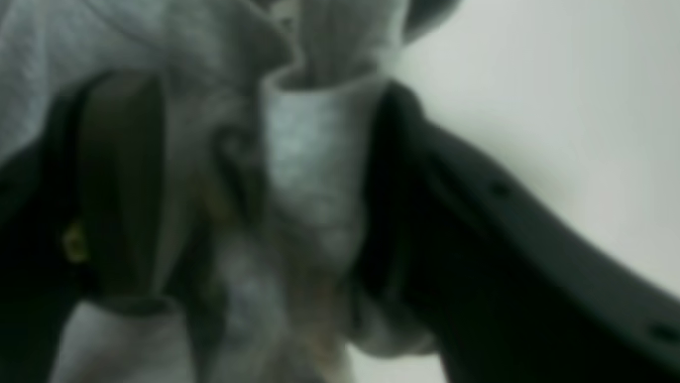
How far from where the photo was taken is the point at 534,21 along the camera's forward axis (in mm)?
153

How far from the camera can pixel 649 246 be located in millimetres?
157

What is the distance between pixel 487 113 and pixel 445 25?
0.027 metres

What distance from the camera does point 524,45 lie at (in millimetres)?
154

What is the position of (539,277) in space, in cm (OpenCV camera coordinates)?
(2.3, 1.0, 6.9)

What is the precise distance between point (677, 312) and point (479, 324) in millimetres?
26

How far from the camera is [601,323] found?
0.062 meters

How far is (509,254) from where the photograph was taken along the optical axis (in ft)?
0.241

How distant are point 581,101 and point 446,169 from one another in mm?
82

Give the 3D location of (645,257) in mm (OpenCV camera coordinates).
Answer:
(78, 16, 157)

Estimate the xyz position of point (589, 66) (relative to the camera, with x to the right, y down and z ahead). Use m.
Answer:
(0.065, -0.033, 0.153)

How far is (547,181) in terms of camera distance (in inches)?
6.20

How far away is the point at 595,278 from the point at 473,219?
0.057 feet

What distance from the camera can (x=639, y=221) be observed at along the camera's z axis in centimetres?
15.7

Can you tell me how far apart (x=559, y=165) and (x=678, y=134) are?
0.029m

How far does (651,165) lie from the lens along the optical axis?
0.509ft

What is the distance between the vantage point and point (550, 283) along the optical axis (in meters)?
0.068
